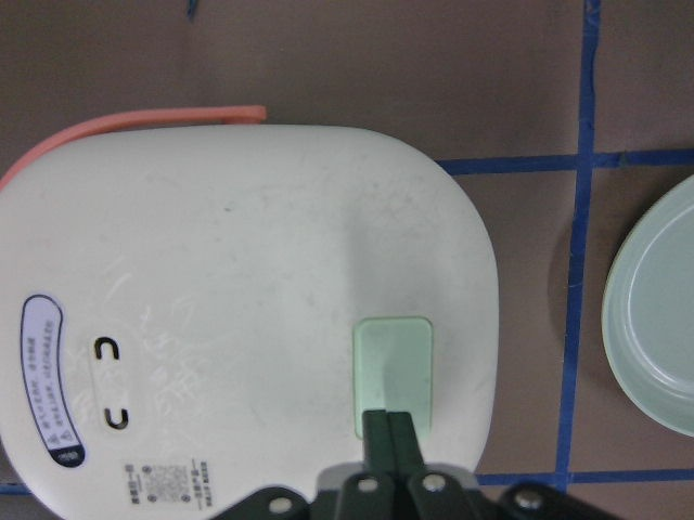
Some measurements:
> Who's farther from the camera here, the spot at (401,169) or the spot at (380,47)?
spot at (380,47)
> How much further away from here is the spot at (678,387) than the spot at (390,431)? I need it in millimetres.
203
> What distance separates the spot at (194,124) from the spot at (180,139)? I need it in millimetres.
36
> Tell me the distance between the camera and the spot at (180,139). I need it in millimetres.
160
> How far does the spot at (194,124) lie from the point of view of this shot? I need it in millimetres.
193
> Give an estimate of the distance between the spot at (408,410) and the spot at (401,169). I need it in millimetres.
79
> At what distance from the camera does the spot at (408,410) appear? I need it in millimetres.
166
